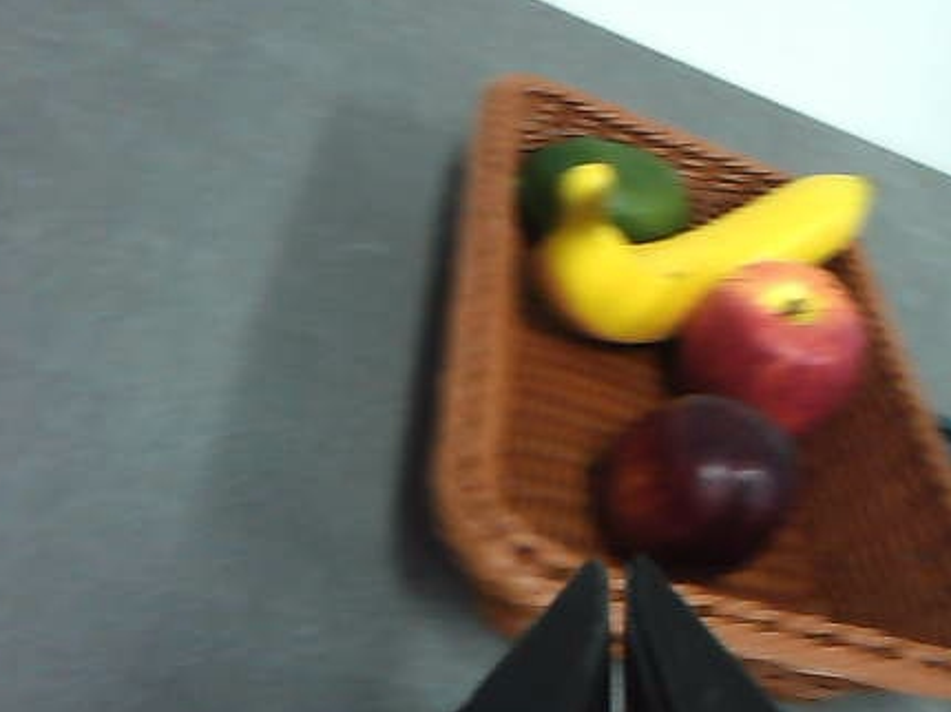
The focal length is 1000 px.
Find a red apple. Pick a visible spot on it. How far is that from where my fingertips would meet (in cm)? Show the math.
Where the fingertips would meet: at (626, 589), depth ≈ 12.3 cm
Red apple: at (772, 337), depth ≈ 37.2 cm
Forward = object depth - fingertip depth = 37.2 - 12.3 = 24.9 cm
Right of the fingertips ≈ 5.6 cm
Down from the fingertips ≈ -3.4 cm
Distance = sqrt(forward^2 + right^2 + down^2) = sqrt(24.9^2 + 5.6^2 + (-3.4)^2) = 25.7 cm
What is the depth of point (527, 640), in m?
0.100
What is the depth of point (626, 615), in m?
0.115
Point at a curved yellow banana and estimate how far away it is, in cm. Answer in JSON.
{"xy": [677, 262], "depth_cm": 41.6}
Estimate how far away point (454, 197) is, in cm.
48.0
